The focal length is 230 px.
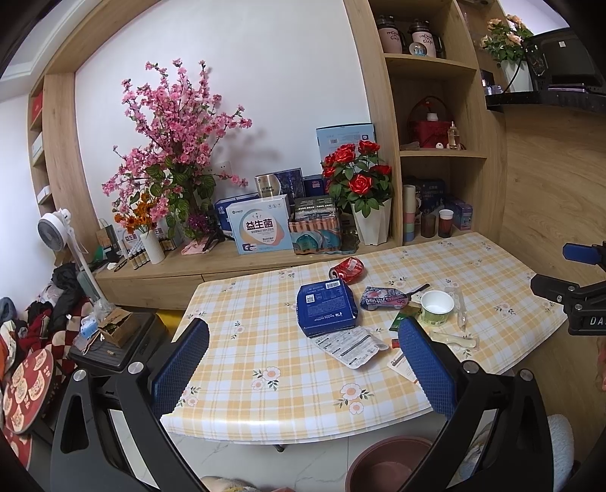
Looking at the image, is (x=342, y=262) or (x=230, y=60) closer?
(x=342, y=262)

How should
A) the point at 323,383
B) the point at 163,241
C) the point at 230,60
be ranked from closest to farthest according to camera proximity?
the point at 323,383, the point at 230,60, the point at 163,241

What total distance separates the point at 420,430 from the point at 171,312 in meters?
1.453

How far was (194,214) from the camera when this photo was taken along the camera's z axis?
3.883ft

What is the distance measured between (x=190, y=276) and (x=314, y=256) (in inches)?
23.95

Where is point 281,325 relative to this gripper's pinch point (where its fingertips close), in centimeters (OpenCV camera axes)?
(-5.2, 15.8, 45.4)

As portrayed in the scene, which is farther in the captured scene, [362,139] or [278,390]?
[362,139]

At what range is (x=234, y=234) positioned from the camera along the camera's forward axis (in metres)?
1.044

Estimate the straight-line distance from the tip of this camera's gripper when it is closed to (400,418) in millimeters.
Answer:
379

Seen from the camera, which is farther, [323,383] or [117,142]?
[117,142]

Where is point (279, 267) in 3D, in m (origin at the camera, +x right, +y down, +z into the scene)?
(-0.089, 0.067, 0.959)

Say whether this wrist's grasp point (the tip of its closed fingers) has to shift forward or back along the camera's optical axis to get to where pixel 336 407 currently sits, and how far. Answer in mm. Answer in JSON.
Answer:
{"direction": "forward", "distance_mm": 226}

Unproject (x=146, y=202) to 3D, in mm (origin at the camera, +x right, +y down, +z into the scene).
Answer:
(-873, -277, 1080)

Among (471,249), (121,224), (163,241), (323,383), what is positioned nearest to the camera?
(323,383)

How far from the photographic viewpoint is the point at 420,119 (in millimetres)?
872

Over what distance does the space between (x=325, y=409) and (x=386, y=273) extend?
1.565 feet

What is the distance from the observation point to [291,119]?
104.0cm

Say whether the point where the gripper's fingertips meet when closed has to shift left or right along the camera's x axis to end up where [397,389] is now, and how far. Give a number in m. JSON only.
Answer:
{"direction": "right", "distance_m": 0.183}

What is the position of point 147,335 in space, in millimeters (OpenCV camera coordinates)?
(-776, 425, 938)

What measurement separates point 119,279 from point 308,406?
1.416 meters

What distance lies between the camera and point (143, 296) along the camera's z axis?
117.9cm

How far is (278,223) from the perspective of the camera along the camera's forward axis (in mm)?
994

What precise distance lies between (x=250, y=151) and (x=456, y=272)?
1.099 meters

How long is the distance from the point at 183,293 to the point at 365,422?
107.1 cm

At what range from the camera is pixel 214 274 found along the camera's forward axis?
1012 mm

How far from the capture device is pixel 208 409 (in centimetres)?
37.2

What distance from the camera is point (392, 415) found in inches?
12.66
